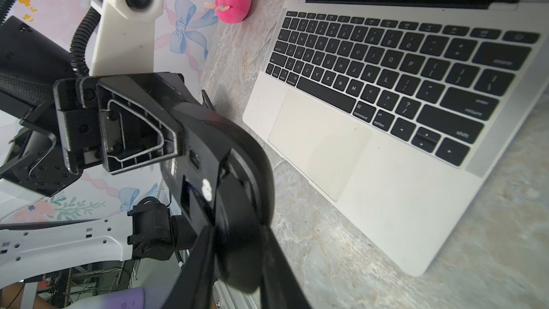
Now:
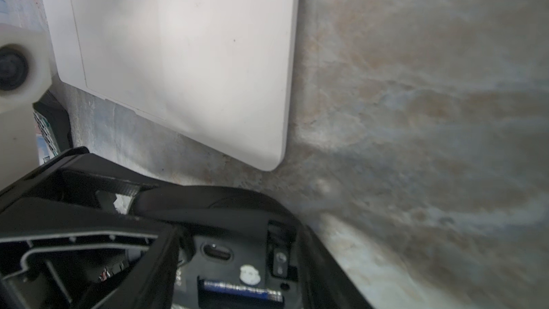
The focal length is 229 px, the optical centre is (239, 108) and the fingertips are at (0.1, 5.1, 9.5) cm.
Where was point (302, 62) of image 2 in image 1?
[456, 234]
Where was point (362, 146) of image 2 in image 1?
[481, 298]
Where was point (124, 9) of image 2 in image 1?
[334, 129]
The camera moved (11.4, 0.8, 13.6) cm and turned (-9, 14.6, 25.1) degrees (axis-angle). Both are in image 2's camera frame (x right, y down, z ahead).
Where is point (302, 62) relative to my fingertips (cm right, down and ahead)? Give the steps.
In image 1: (456, 234)
Lens distortion: small
Corrected for the turn = (456, 234) rotated by (9, -14.6, -25.1) degrees = (378, 105)
Shift in x = 378 − 302 = 76 px
Pixels from centre = 378 − 239 = 139 px
Depth = (focal length × move right − pixels from centre × move ahead) ÷ shift = (229 × 11.4 − 139 × 13.6) ÷ 76 = (2610.6 − 1890.4) ÷ 76 = 720.2 ÷ 76 = 9.5 cm
Right of the camera = (x − centre x) × depth ÷ focal length = (302 − 239) × 9.5 ÷ 229 = 2.6 cm
Down from the camera = (y − centre y) × depth ÷ focal length = (62 − 108) × 9.5 ÷ 229 = -1.9 cm
From the fingertips = (right, down, depth) − fingertips = (2.6, -1.9, 9.5) − (0.1, 5.1, 9.5) = (2.5, -7.0, 0.0) cm
Between the fingers? no
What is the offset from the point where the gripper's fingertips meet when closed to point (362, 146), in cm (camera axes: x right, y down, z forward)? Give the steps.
In image 1: (481, 298)
Lens distortion: small, but non-square pixels can throw off triangulation
Depth by eye ≈ 9.1 cm
Right of the camera = (x − centre x) × depth ÷ focal length = (362 − 239) × 9.1 ÷ 229 = 4.9 cm
Down from the camera = (y − centre y) × depth ÷ focal length = (146 − 108) × 9.1 ÷ 229 = 1.5 cm
From the fingertips = (right, down, depth) − fingertips = (4.9, 1.5, 9.1) − (0.1, 5.1, 9.5) = (4.8, -3.6, -0.4) cm
Between the fingers? no
